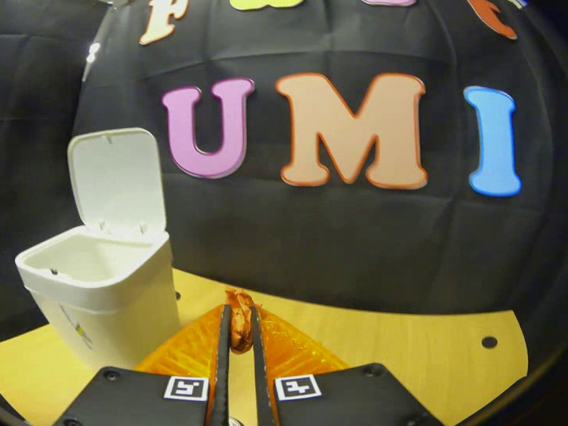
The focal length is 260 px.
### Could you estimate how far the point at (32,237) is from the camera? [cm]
65.3 cm

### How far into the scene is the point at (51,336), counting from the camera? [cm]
34.1 cm

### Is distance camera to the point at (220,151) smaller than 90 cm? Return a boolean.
True

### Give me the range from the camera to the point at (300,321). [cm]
54.6 cm

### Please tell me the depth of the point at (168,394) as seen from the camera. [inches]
2.1 in

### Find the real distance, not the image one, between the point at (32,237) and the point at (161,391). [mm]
1128 mm

